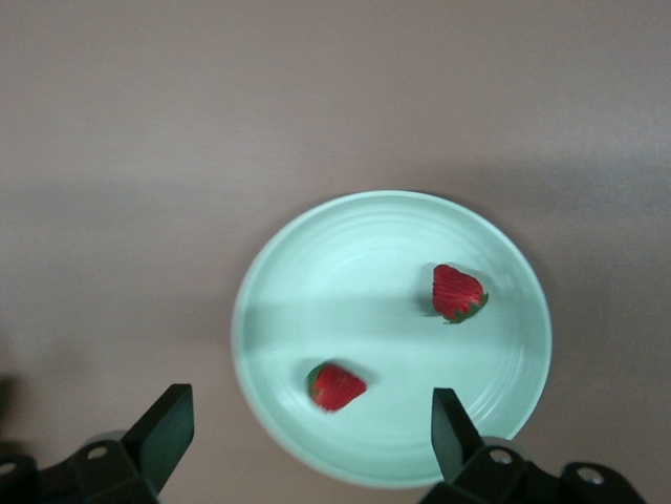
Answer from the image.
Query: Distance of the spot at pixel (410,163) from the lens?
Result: Its depth is about 26.1 cm.
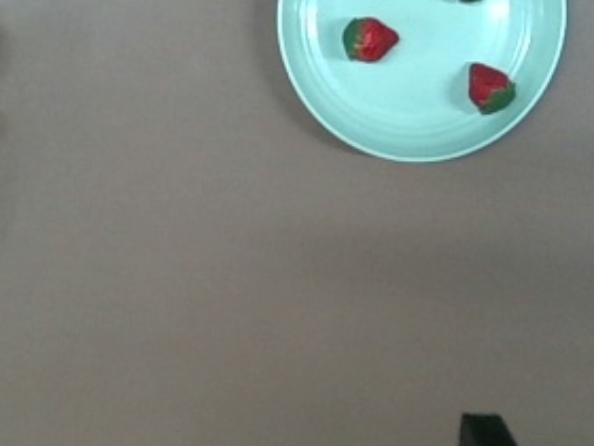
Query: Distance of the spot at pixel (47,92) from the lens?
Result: Its depth is about 58.3 cm.
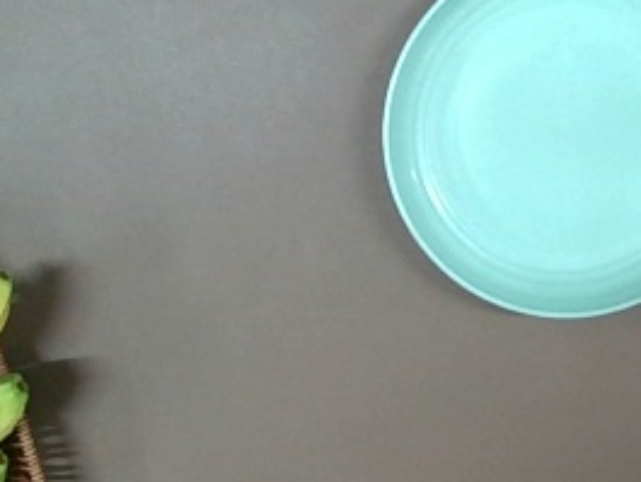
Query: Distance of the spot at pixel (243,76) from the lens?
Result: Its depth is about 54.0 cm.
